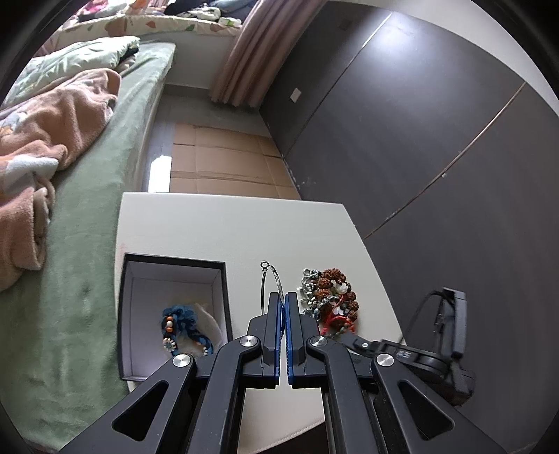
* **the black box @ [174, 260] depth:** 19.5 cm
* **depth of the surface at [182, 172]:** 91.7 cm
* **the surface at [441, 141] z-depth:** 52.3 cm
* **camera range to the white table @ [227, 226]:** 31.4 cm
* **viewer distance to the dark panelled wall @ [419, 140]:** 59.7 cm
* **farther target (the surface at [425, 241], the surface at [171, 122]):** the surface at [171, 122]
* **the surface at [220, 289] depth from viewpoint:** 20.7 cm
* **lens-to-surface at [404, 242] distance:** 69.6 cm
